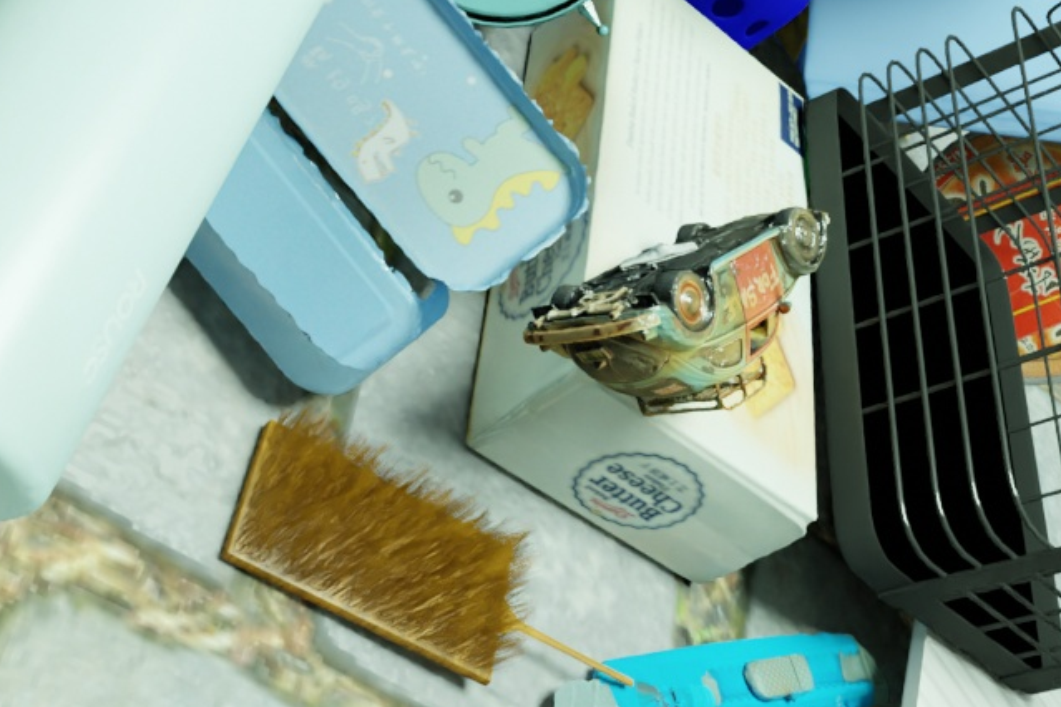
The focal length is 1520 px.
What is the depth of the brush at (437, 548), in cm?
41.2
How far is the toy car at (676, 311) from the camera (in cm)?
43.4
